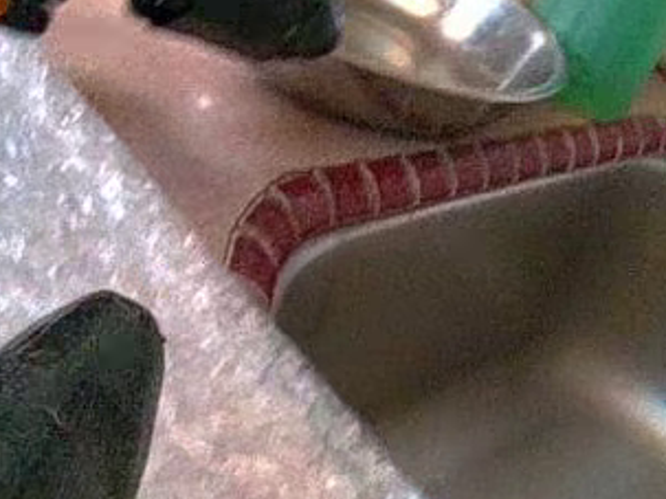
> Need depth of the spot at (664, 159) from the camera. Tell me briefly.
Roughly 15.9 in from the viewpoint.
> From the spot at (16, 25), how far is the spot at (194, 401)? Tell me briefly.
About 3.7 in, straight-line.
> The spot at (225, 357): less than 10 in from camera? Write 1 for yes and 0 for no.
1
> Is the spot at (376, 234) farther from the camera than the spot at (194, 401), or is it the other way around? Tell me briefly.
Looks like the spot at (376, 234).
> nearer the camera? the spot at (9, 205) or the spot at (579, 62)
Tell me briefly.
The spot at (9, 205) is closest.
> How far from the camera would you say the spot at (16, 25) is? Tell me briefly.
About 7.7 in from the camera.
